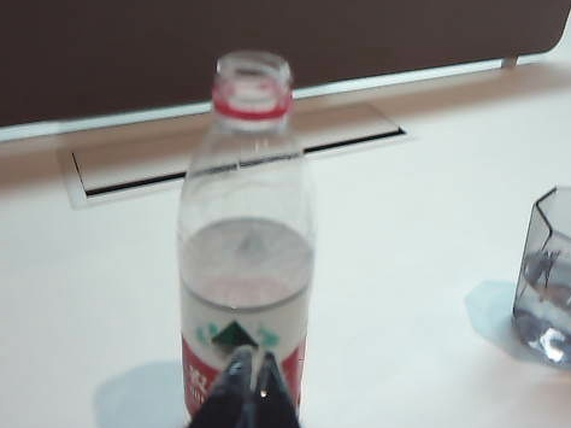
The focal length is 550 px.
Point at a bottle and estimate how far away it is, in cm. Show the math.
Position in the image: (246, 220)
Endpoints: (178, 235), (313, 229)
Size in pixels = √((313 − 178)² + (235 − 229)²) = 135 px
Actual size ≈ 5.9 cm
Distance from the camera = focal length × actual size ÷ size in pixels = 550 × 5.9 ÷ 135 = 24.0 cm
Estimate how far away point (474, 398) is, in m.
0.35
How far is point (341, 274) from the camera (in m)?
0.45
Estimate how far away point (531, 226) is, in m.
0.37
